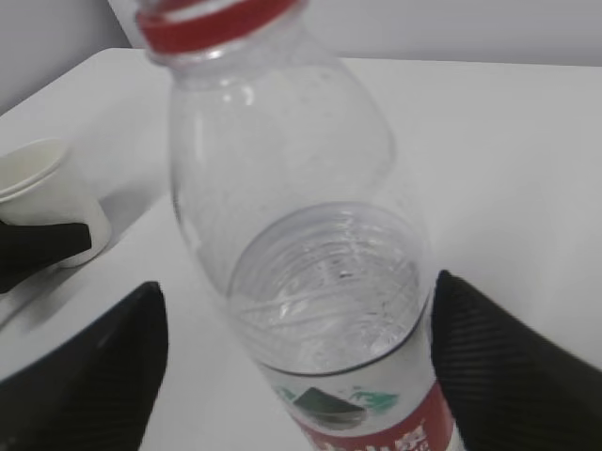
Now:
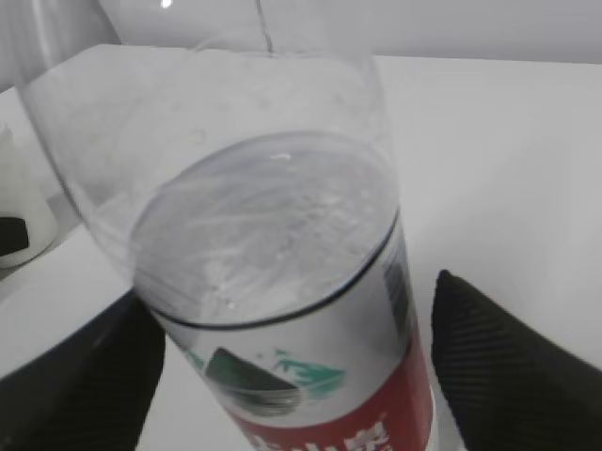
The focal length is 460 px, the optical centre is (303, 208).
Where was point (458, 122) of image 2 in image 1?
[464, 124]
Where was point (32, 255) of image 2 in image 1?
[92, 255]
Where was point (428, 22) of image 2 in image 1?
[433, 29]
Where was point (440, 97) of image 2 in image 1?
[447, 100]
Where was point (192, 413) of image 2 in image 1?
[259, 381]
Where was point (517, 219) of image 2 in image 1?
[519, 211]
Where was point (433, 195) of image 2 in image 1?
[446, 192]
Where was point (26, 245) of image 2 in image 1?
[89, 247]
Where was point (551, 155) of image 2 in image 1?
[547, 154]
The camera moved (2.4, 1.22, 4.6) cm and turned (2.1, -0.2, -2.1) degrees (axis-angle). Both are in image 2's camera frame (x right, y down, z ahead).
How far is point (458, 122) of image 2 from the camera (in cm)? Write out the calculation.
Same point in image 1: (464, 124)
Lens distortion: small
With the camera's turn undone = (464, 124) rotated by (-2.1, 0.2, 2.1) degrees = (468, 147)
Disparity in y = 147 - 122 = 25 px
Pixels from centre = 147 - 208 = -61 px
Depth = (focal length * move down - pixels from centre * move ahead) / disparity = (460 * 1.22 - (-61) * 4.6) / 25 = (561.2 - (-280.6)) / 25 = 841.8 / 25 = 33.7 cm
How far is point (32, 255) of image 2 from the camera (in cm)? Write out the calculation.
Same point in image 1: (92, 255)
Lens distortion: small
With the camera's turn undone = (92, 255) rotated by (-2.1, 0.2, 2.1) degrees = (91, 264)
Disparity in x = 91 - 32 = 59 px
Pixels from centre = 91 - 303 = -212 px
Depth = (focal length * move right - pixels from centre * move ahead) / disparity = (460 * 2.4 - (-212) * 4.6) / 59 = (1104 - (-975.2)) / 59 = 2079.2 / 59 = 35.2 cm
